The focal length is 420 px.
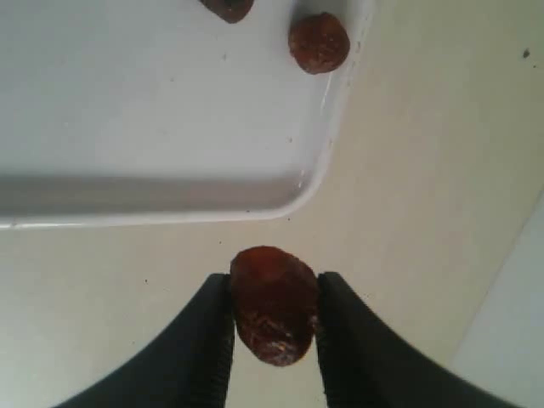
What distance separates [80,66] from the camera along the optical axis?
0.526 feet

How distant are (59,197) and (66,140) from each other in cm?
2.5

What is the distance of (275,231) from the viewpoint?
246 mm

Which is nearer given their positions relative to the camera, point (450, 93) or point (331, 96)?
point (331, 96)

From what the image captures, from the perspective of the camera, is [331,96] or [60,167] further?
[331,96]

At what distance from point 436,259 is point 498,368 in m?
0.155

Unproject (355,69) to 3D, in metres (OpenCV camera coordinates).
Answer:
(0.045, -0.062, 0.221)

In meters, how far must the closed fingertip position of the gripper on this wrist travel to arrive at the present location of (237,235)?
0.116

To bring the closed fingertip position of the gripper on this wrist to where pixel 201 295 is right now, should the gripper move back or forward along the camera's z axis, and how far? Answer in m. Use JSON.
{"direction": "back", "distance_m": 0.019}

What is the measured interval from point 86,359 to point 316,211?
0.150 meters

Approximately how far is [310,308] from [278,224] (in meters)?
0.140

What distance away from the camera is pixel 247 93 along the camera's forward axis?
19.7 cm

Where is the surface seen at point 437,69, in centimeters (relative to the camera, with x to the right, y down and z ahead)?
(9.8, -6.9, 24.8)

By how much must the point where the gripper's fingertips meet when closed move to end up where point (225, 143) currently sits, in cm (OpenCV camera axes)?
(-2.3, -5.5, 8.3)

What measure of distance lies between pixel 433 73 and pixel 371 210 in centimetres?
9.2

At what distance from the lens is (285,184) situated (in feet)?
0.754

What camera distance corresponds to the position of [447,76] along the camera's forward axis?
0.836 ft

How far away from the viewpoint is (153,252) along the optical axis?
0.213 meters

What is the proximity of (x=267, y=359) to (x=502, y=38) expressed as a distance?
0.829ft

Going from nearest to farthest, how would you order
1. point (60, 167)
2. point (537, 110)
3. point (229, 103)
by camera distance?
point (60, 167) → point (229, 103) → point (537, 110)

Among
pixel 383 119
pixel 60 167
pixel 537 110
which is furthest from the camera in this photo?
pixel 537 110

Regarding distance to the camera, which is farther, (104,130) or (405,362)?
(104,130)

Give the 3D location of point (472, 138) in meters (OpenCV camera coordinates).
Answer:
(0.140, -0.034, 0.293)

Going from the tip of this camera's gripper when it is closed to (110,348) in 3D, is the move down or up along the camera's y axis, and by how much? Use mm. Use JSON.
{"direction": "down", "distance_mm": 54}

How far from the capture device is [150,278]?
0.720 feet

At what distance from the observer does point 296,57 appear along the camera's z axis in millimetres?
193

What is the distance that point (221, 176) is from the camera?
0.211 m
